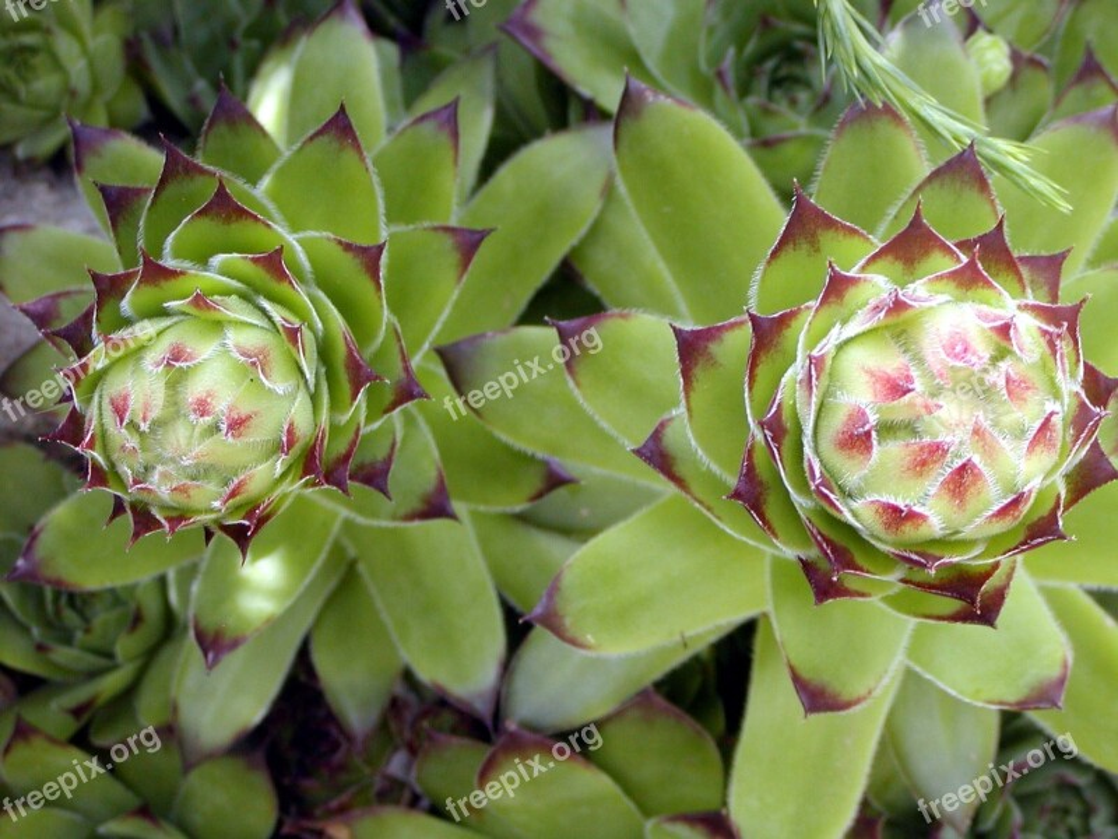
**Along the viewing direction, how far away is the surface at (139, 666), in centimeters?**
24.6 centimeters

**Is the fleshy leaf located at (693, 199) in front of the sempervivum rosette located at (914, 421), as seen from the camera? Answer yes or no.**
no

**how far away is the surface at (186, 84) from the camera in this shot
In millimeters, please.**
264 millimeters

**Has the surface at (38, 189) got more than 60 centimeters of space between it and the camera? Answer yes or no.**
no

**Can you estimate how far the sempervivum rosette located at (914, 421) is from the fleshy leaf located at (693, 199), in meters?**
0.052 meters

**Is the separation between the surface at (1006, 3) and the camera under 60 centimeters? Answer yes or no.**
yes

